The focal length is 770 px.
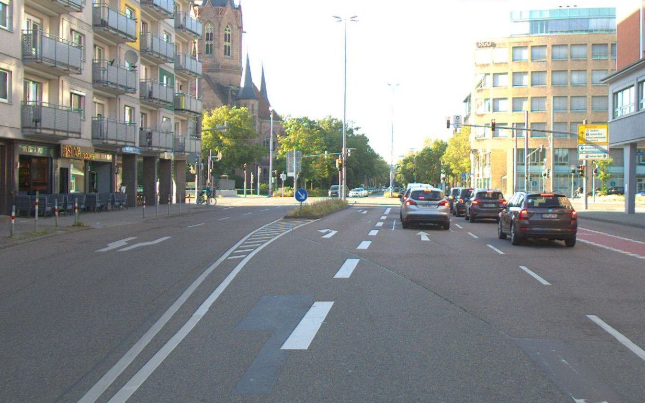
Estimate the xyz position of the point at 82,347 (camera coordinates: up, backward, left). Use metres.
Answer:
(-1.34, -7.64, 2.30)

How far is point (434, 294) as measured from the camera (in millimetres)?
10687

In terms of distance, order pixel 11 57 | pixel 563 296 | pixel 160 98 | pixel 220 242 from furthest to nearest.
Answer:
pixel 160 98, pixel 11 57, pixel 220 242, pixel 563 296

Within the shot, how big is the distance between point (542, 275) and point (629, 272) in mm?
2115

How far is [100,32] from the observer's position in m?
41.0

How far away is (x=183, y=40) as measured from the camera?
57.9 meters

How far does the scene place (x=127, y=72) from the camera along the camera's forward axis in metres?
43.1

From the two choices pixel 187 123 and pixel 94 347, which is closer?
pixel 94 347

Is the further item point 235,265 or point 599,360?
point 235,265

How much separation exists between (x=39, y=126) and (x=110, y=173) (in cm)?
839

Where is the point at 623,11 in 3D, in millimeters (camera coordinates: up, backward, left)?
(11043, -45865, -18372)

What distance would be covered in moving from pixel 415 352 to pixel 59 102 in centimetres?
3324

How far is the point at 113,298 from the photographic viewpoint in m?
10.8

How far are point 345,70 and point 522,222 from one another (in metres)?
43.1

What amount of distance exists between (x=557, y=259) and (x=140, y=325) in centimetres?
1039

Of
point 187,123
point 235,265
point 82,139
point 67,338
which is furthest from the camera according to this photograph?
point 187,123

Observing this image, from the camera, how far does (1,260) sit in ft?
55.2

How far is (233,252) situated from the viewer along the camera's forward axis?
17256mm

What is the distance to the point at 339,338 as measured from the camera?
24.6 feet

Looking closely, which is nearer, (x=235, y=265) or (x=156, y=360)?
(x=156, y=360)

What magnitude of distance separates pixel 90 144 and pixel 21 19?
8.76 meters

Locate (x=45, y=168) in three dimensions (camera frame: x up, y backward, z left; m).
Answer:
(1.58, -39.56, 13.80)

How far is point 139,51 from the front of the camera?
157 feet
